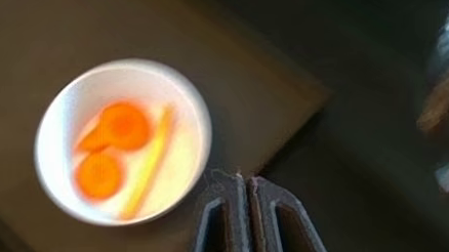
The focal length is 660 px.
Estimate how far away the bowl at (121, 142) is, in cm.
50.1
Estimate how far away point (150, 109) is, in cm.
52.4
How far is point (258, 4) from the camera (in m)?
0.554
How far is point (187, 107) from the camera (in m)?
0.507
